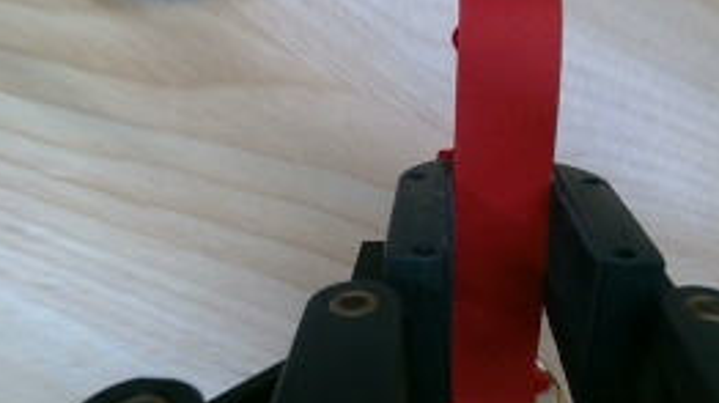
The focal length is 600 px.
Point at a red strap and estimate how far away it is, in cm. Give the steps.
Location: (509, 270)
Edge pixels: (457, 205), (547, 208)
Size in the image = √((547 − 457)² + (208 − 205)²) = 90 px
Actual size ≈ 1.5 cm
Depth = focal length × actual size / size in the image = 600 × 1.5 / 90 = 10.0 cm
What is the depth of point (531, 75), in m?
0.091
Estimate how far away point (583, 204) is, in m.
0.091
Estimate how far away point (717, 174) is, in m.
0.174
